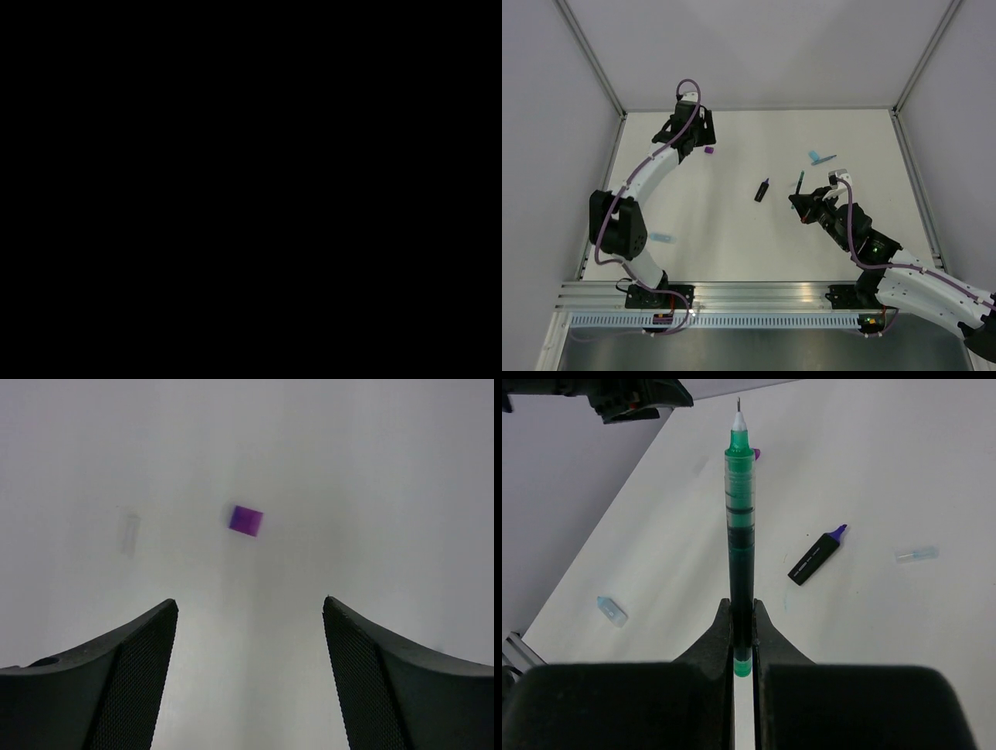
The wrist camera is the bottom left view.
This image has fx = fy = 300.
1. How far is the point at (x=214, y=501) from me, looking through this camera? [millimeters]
327 mm
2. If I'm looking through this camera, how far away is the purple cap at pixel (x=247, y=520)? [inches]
12.5 in
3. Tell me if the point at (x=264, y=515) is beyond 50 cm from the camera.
no
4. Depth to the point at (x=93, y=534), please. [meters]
0.317 m
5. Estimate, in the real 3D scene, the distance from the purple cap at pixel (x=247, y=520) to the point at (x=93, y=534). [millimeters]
163 mm
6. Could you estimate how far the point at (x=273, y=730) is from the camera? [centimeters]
31.9 cm
